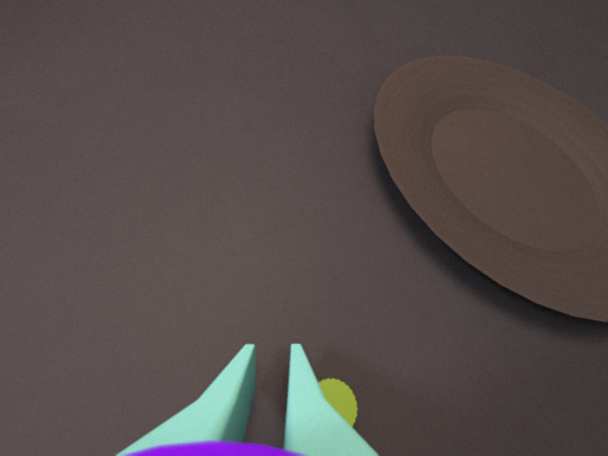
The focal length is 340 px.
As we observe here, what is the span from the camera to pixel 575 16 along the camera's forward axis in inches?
16.65

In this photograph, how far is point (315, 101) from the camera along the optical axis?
0.230 meters

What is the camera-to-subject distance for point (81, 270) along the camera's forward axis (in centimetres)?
14.0

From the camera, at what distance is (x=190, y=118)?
197 mm

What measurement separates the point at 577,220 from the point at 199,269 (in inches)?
9.15

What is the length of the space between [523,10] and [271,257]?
451 mm

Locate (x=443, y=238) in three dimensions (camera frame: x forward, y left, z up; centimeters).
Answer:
(16.8, -6.9, -0.5)

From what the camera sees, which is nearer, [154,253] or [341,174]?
[154,253]

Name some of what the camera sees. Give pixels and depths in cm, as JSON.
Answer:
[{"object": "plate", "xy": [503, 176], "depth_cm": 22.4}]

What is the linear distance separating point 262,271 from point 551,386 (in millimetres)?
146

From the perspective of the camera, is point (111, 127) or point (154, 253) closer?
point (154, 253)

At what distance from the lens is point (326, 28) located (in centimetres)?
28.2

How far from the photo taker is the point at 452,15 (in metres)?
0.348

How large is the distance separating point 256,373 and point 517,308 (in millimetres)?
138

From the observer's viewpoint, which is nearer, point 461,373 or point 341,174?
point 461,373

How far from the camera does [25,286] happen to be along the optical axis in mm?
133

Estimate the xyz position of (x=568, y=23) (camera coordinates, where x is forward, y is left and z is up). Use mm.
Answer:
(406, -319, 247)

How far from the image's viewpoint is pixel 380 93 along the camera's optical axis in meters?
0.220
